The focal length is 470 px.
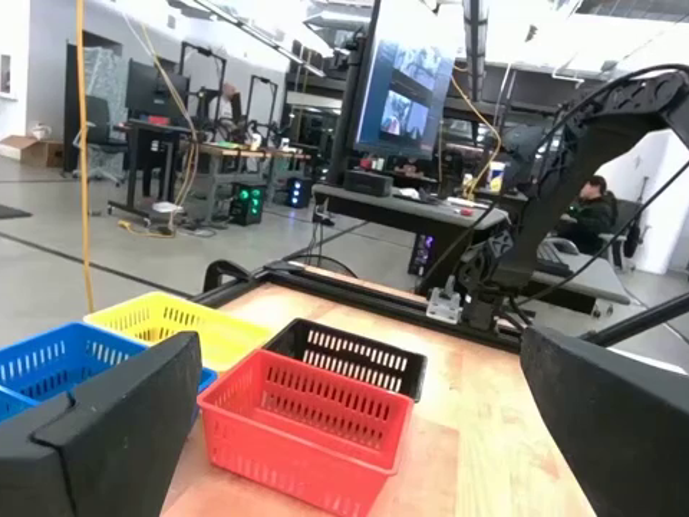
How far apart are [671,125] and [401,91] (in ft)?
3.04

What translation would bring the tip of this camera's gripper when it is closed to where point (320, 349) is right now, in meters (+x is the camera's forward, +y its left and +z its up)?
(0.418, 0.031, -0.084)

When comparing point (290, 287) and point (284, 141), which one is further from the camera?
point (284, 141)

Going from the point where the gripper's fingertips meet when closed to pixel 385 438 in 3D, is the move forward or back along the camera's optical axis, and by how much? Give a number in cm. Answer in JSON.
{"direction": "forward", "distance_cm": 29.0}

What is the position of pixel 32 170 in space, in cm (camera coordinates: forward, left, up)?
(495.4, 348.9, 98.6)

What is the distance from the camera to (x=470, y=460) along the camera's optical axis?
0.43 meters

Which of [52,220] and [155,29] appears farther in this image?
[155,29]

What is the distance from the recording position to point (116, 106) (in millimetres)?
4542

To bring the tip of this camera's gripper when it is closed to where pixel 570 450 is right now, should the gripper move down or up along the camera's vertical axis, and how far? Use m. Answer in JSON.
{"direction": "down", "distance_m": 0.018}

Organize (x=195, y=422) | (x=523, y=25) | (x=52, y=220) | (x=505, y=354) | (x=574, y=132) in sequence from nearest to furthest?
1. (x=195, y=422)
2. (x=574, y=132)
3. (x=505, y=354)
4. (x=52, y=220)
5. (x=523, y=25)

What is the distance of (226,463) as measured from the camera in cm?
33.7

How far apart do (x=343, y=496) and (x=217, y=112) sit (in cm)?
447.2

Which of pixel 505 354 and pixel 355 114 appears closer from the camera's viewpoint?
pixel 505 354

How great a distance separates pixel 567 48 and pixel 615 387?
5.05 metres

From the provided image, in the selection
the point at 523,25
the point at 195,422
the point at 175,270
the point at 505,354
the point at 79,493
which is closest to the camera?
the point at 79,493

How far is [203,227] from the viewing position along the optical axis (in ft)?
13.86

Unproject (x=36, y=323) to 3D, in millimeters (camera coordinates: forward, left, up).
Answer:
(2031, 1414, -300)

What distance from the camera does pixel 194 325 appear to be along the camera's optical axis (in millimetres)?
500

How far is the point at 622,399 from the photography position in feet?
0.26

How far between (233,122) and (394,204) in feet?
12.13

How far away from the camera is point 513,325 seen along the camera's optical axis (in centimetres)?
77.2

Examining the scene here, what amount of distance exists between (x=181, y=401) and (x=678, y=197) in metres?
5.59

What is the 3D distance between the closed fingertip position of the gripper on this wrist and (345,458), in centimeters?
22.4

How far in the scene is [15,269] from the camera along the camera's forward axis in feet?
8.42

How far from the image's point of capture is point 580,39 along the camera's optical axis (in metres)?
4.27

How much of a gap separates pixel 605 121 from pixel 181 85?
14.126 ft

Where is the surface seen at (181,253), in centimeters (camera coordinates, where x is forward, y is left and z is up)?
(336.3, 120.5, 3.6)
